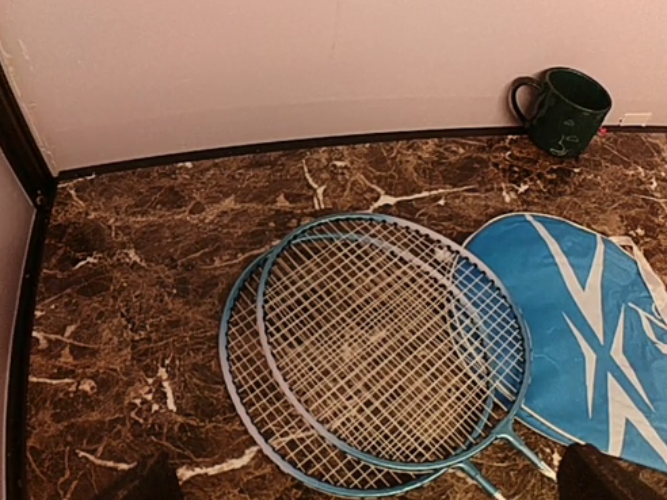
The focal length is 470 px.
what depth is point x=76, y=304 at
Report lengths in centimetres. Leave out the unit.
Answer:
38.0
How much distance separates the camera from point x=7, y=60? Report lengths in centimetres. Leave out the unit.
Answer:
36.1
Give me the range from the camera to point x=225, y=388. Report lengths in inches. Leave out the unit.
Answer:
13.8
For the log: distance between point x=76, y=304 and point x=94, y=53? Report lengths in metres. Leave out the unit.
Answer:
0.238
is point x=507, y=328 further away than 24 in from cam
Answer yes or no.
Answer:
No.
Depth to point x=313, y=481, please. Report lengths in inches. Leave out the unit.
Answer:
12.0
